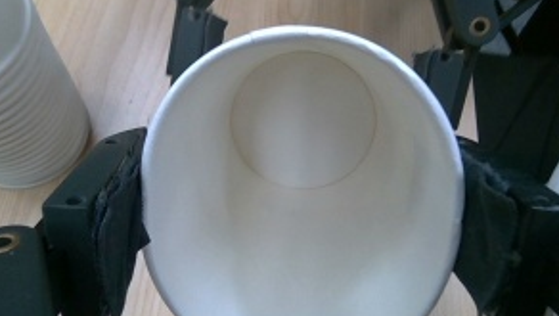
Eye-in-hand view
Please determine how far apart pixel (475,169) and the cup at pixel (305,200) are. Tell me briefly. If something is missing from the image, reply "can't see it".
Roughly 7.7 cm.
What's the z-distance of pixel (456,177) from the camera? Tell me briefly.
Looks like 8.5 cm.
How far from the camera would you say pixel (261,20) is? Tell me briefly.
The camera is 28.9 cm from pixel (261,20).
